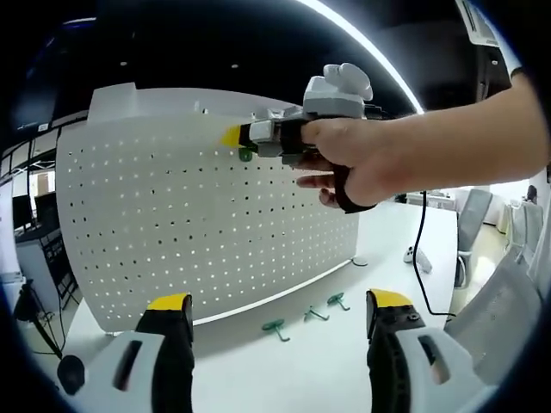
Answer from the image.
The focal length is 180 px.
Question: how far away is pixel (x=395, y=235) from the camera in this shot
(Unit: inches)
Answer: 28.9

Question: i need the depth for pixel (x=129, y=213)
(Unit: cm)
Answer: 20.2

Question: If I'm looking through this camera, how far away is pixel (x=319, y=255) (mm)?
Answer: 447

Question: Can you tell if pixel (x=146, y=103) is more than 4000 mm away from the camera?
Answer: no

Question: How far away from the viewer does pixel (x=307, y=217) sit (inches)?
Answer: 15.8

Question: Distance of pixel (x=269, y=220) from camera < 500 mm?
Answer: yes

